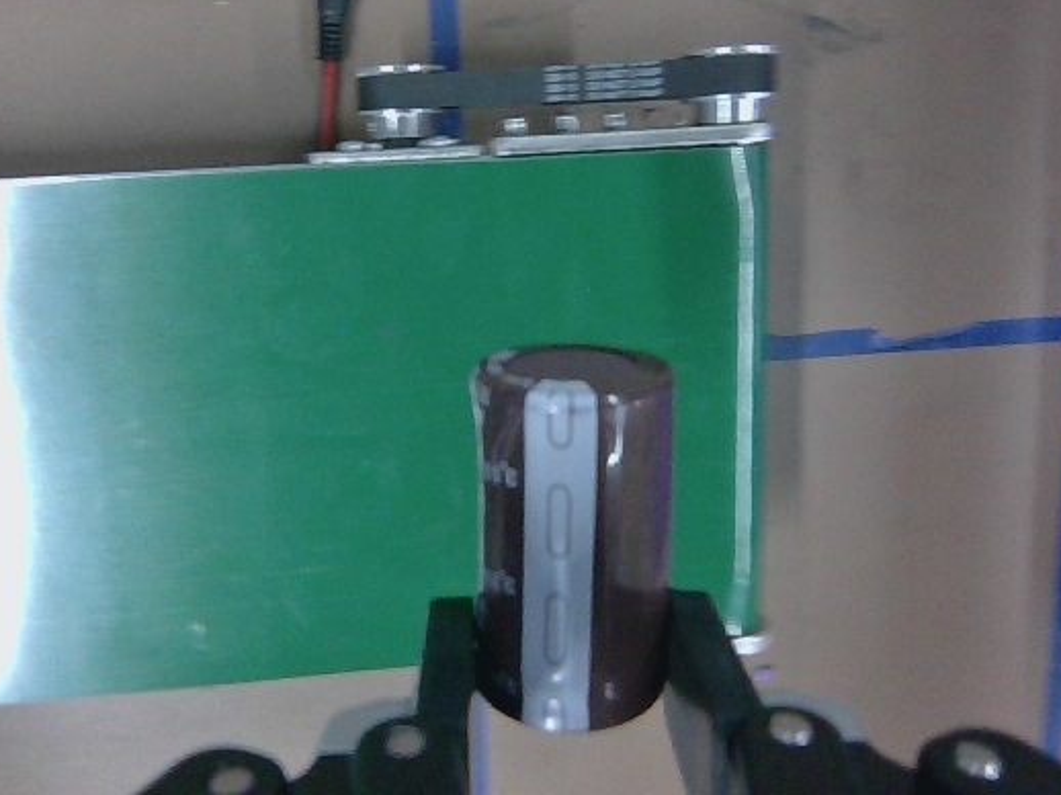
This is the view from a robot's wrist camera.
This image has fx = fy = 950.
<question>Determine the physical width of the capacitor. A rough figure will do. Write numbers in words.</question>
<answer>Three centimetres.</answer>
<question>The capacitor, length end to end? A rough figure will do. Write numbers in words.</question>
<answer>Six centimetres.</answer>
